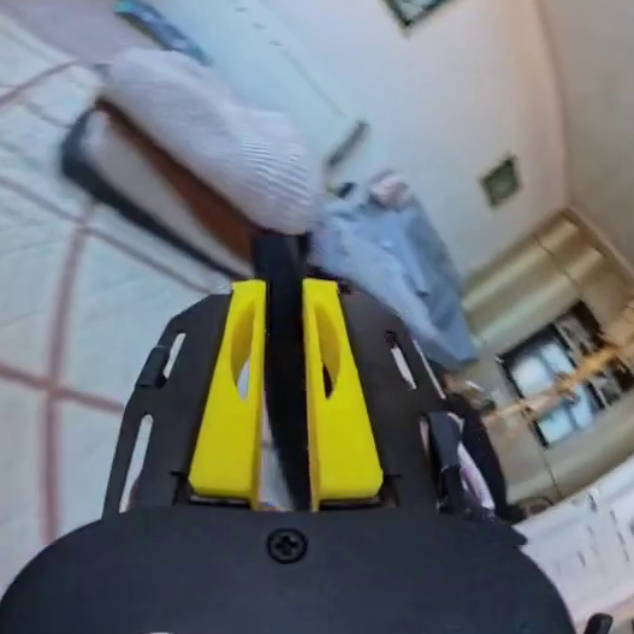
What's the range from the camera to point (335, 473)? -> 2.7 inches
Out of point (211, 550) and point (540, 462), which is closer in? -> point (211, 550)
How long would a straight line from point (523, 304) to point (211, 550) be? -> 180.3 inches
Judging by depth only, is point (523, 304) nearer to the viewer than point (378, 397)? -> no
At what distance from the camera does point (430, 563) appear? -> 1.9 inches
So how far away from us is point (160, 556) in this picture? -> 1.8 inches
